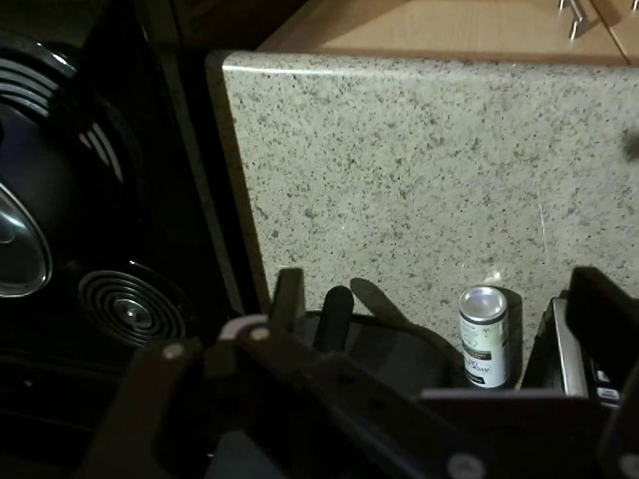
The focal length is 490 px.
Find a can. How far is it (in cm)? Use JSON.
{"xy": [484, 342], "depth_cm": 54.1}
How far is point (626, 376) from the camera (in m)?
0.131
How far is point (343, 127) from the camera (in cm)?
46.9
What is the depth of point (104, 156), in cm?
47.3
